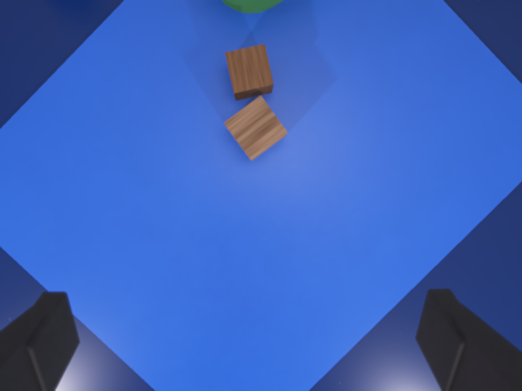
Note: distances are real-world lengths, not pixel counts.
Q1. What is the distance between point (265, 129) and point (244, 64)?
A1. 5.3 cm

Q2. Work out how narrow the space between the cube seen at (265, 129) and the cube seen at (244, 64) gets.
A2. 0.6 cm

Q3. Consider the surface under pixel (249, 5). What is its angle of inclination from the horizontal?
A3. 90°

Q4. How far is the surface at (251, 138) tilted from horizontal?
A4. 0°

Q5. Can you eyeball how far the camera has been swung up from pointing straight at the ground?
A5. 3°

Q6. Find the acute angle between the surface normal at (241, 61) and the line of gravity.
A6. 0°

